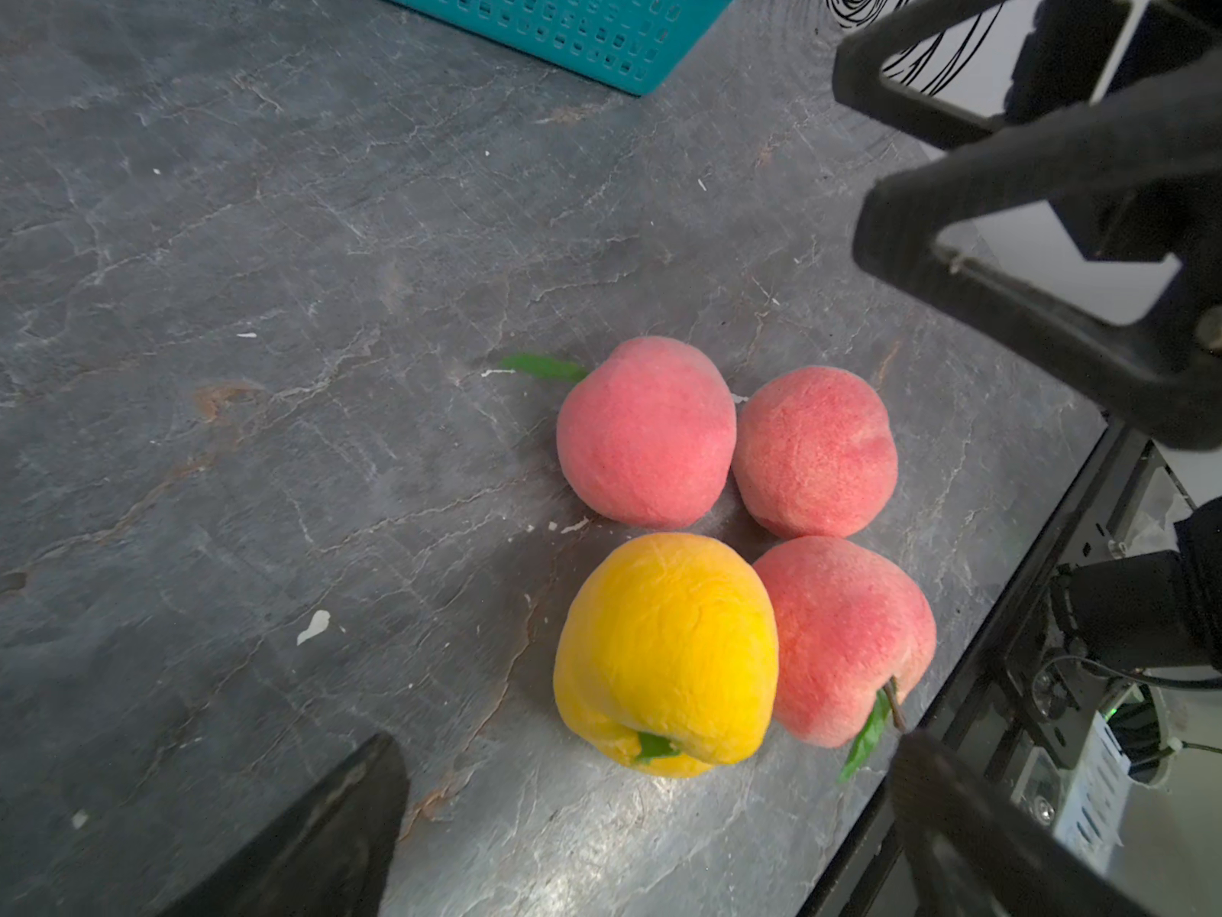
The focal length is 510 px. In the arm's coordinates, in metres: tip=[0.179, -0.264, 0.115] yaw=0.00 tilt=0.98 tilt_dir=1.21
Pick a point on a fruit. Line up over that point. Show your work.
Fruit: at (667, 644)
Going straight down, the gripper lands at: (505, 732)
Gap right in the image ≈ 0.027 m
Gap up in the image ≈ 0.023 m
Image right, in the arm's axes = (cos(yaw), sin(yaw)) = (cos(0.00), sin(0.00)) = (1.000, 0.000)
Image up, in the arm's axes = (-sin(yaw), cos(yaw)) = (0.000, 1.000)
Move = gap right × image right + gap up × image up = 0.027 × (1.000, 0.000) + 0.023 × (0.000, 1.000) = (0.027, 0.023) m
Target = tip + move = (0.179, -0.264) + (0.027, 0.023) = (0.206, -0.241) m
Distance to move = √(0.027² + 0.023²) = 0.035 m
Lined up to begin with (within 0.02 m)? 0.035 ≥ 0.02, so no
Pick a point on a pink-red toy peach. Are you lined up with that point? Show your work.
Pink-red toy peach: at (856, 625)
Going straight down, the gripper lands at: (505, 732)
Gap right in the image ≈ 0.104 m
Gap up in the image ≈ 0.033 m
Image right, in the arm's axes = (cos(yaw), sin(yaw)) = (cos(0.00), sin(0.00)) = (1.000, 0.000)
Image up, in the arm's axes = (-sin(yaw), cos(yaw)) = (0.000, 1.000)
Move = gap right × image right + gap up × image up = 0.104 × (1.000, 0.000) + 0.033 × (0.000, 1.000) = (0.104, 0.033) m
Target = tip + move = (0.179, -0.264) + (0.104, 0.033) = (0.283, -0.231) m
Distance to move = √(0.104² + 0.033²) = 0.109 m
Lined up (within 0.02 m)? 0.109 ≥ 0.02, so no
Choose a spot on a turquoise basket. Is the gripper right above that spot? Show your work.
Turquoise basket: at (622, 43)
Going straight down, the gripper lands at: (505, 732)
Gap right in the image ≈ 0.023 m
Gap up in the image ≈ 0.348 m
Image right, in the arm's axes = (cos(yaw), sin(yaw)) = (cos(0.00), sin(0.00)) = (1.000, 0.000)
Image up, in the arm's axes = (-sin(yaw), cos(yaw)) = (0.000, 1.000)
Move = gap right × image right + gap up × image up = 0.023 × (1.000, 0.000) + 0.348 × (0.000, 1.000) = (0.023, 0.348) m
Target = tip + move = (0.179, -0.264) + (0.023, 0.348) = (0.202, 0.084) m
Distance to move = √(0.023² + 0.348²) = 0.349 m
Lined up (within 0.02 m)? 0.349 ≥ 0.02, so no
